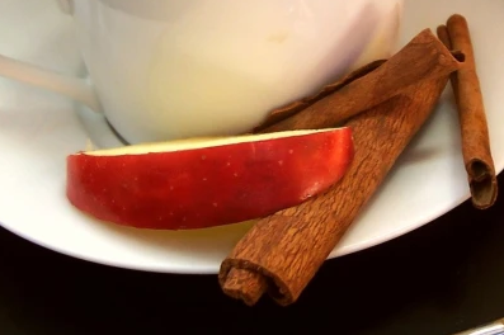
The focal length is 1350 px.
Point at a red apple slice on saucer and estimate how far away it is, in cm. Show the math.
Pixel: (206, 178)
Opposite edges: (66, 193), (351, 160)
Size in pixels = √((351 - 66)² + (193 - 160)²) = 287 px
Real size ≈ 6.6 cm
Depth = focal length · real size / size in pixels = 1350 · 6.6 / 287 = 31.0 cm
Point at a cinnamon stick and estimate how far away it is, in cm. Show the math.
Pixel: (328, 211)
Opposite edges: (241, 300), (444, 76)
Size in pixels = √((444 - 241)² + (300 - 76)²) = 302 px
Real size ≈ 6.8 cm
Depth = focal length · real size / size in pixels = 1350 · 6.8 / 302 = 30.4 cm
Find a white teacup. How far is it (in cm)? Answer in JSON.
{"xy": [210, 18], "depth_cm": 30.9}
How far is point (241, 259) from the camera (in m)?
0.29
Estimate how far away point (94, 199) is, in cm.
31.0
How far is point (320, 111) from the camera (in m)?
0.33
